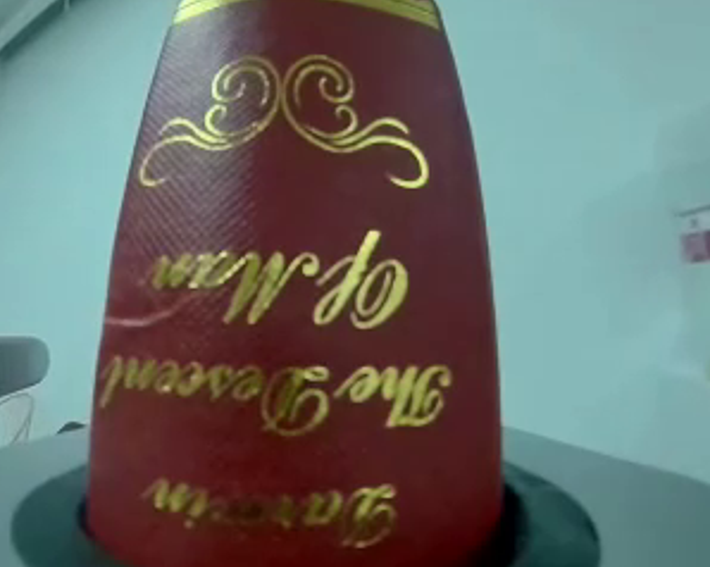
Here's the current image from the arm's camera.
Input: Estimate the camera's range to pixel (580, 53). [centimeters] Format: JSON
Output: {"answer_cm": 73}
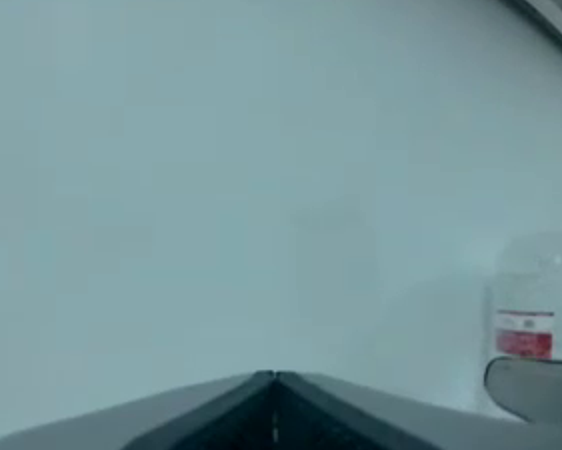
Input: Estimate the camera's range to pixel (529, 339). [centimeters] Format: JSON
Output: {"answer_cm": 50}
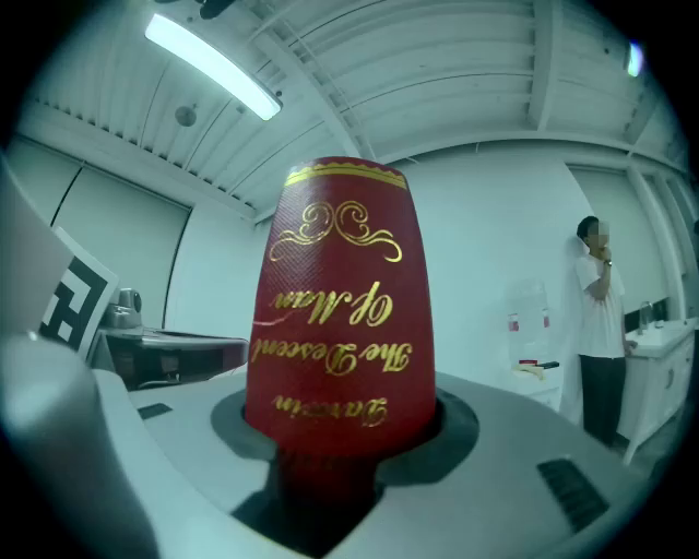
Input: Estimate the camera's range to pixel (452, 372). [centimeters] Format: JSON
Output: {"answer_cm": 91}
